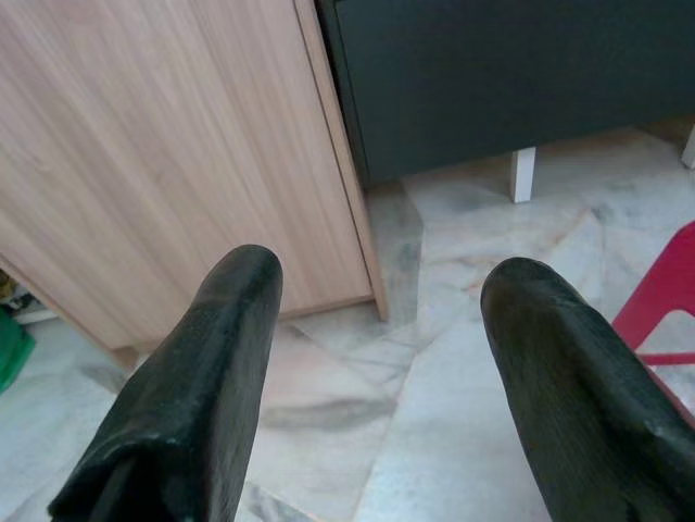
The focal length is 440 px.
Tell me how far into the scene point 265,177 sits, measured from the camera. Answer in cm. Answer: The depth is 63.6 cm.
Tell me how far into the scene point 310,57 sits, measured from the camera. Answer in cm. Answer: The depth is 52.4 cm.
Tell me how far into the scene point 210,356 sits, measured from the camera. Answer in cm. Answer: The depth is 6.3 cm.
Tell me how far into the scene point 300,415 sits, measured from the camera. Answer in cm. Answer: The depth is 80.0 cm.
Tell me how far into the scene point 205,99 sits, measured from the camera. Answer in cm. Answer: The depth is 54.7 cm.
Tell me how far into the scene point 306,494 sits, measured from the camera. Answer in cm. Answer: The depth is 70.5 cm.
